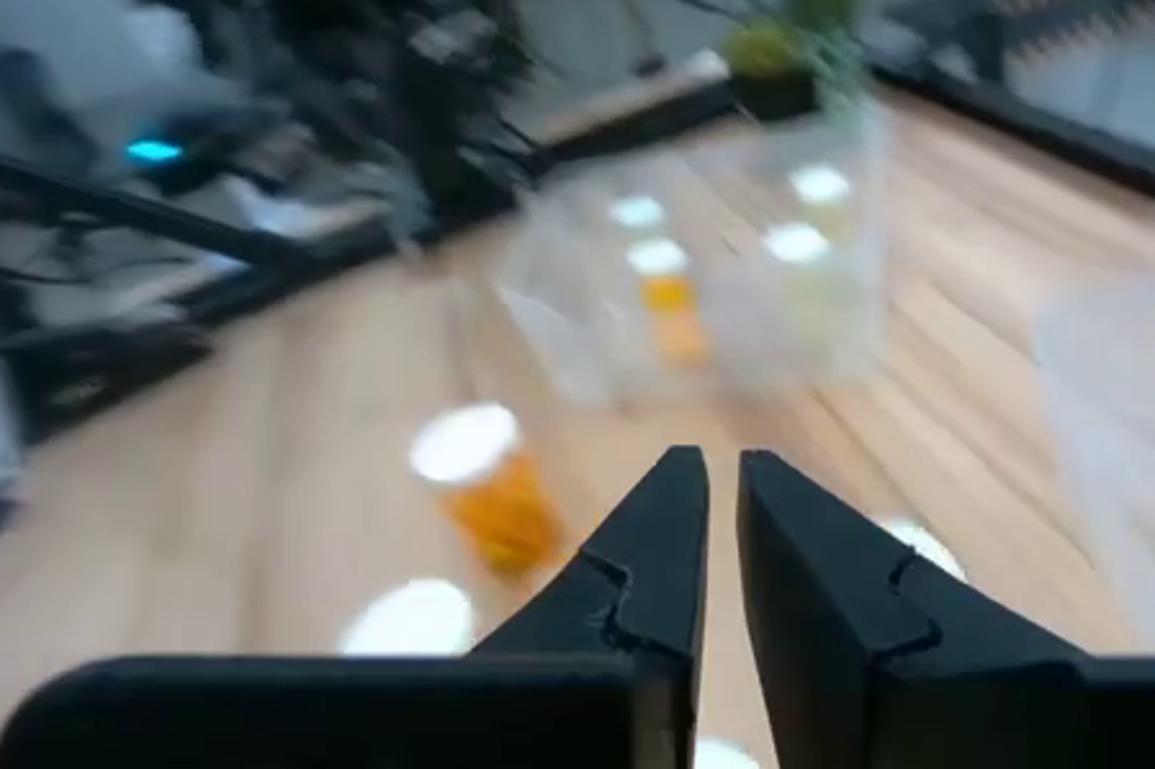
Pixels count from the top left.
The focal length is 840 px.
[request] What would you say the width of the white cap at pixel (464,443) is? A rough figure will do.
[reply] about 4 cm
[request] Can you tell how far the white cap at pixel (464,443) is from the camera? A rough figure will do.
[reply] about 34 cm
